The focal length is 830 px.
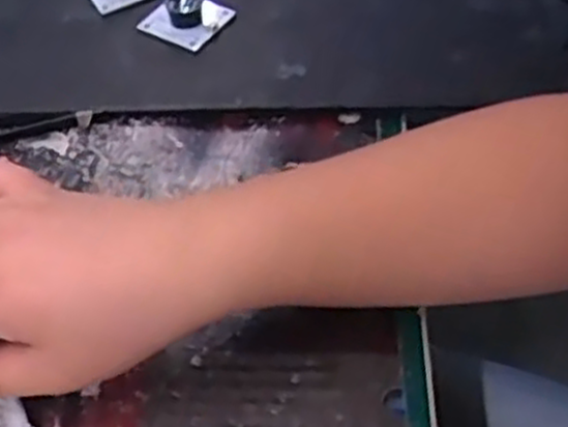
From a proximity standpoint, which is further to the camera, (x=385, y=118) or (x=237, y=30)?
(x=237, y=30)

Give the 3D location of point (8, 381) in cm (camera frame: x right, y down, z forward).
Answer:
(-10.2, 6.2, 30.3)

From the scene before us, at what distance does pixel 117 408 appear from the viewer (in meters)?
0.34

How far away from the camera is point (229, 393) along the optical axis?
345 mm

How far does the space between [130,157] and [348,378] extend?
16.6cm

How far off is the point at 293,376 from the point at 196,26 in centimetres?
22.6

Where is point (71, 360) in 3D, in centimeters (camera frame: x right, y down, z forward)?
(-7.5, 5.2, 29.3)

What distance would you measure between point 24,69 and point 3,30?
0.05m

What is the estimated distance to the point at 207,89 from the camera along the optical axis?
0.45m

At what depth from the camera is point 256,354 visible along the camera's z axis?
356 mm

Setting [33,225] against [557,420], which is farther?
[557,420]

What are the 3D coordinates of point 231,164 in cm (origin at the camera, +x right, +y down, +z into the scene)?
(-2.8, -2.6, 42.9)

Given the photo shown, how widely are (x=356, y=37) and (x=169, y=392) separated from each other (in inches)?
9.50

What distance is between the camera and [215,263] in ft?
0.98

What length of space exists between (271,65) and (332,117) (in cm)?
4.9

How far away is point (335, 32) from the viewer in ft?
1.58

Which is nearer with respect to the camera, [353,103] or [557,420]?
[353,103]

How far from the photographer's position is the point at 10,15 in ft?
1.65

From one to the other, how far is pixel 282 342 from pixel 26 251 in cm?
12.0

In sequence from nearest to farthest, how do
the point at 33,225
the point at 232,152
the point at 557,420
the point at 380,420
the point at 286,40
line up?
the point at 33,225, the point at 380,420, the point at 232,152, the point at 286,40, the point at 557,420

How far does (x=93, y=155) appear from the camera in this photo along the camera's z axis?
430 mm

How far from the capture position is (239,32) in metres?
0.49

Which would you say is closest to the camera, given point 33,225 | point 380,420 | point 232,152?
point 33,225
